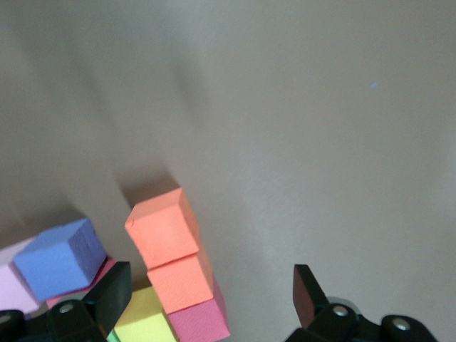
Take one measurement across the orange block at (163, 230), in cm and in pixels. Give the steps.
True size ≈ 7.7 cm
Edge pixels: (151, 199), (174, 259)
Size in pixels = √((174 - 151)² + (259 - 199)²) = 64 px
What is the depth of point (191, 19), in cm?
29.7
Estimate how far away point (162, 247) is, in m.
0.300
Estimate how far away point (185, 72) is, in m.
0.310
